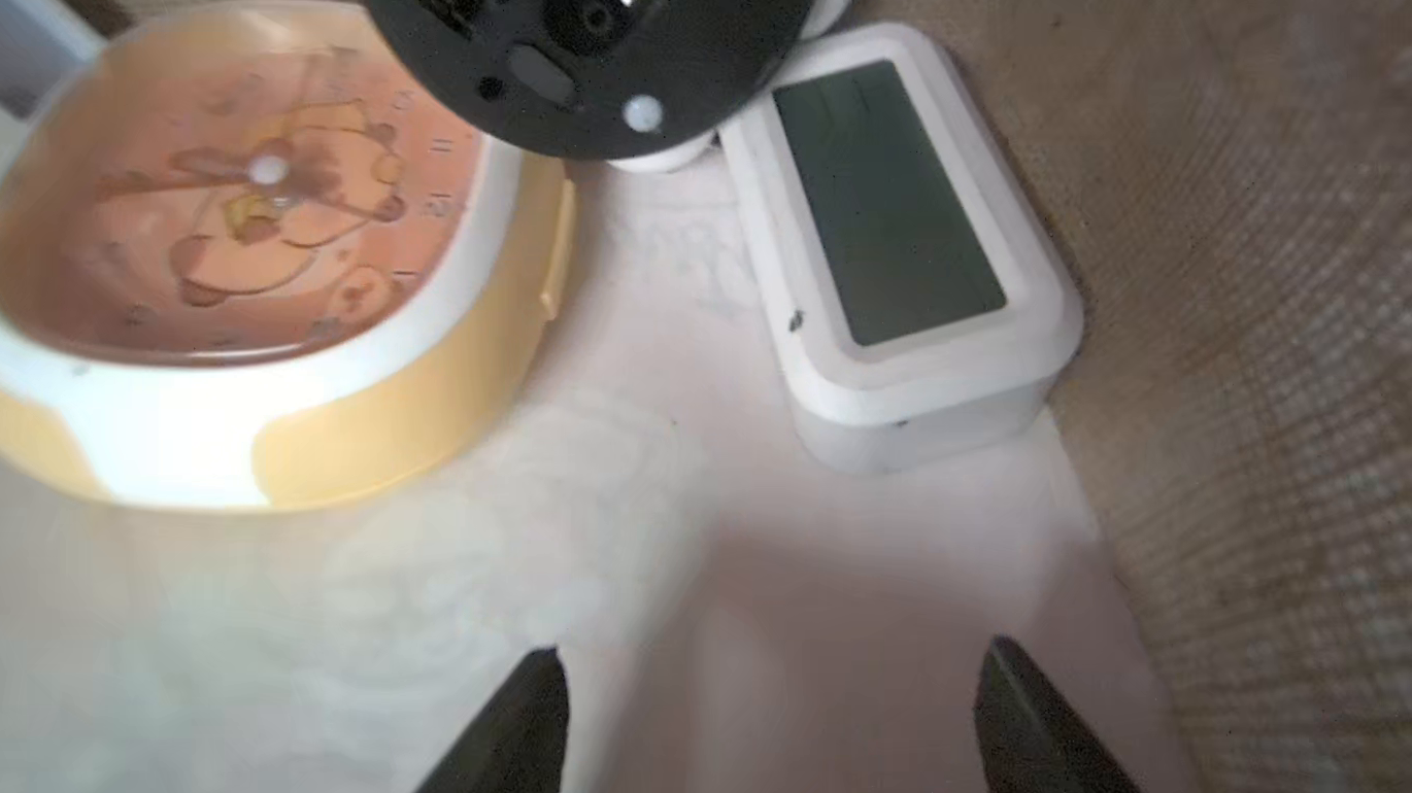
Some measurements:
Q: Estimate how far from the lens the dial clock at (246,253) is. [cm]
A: 13.5 centimetres.
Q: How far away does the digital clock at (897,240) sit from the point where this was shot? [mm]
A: 137 millimetres.
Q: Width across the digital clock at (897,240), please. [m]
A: 0.057 metres.
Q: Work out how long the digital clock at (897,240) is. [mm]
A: 89 millimetres.
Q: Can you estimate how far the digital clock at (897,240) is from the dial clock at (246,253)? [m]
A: 0.127 metres.
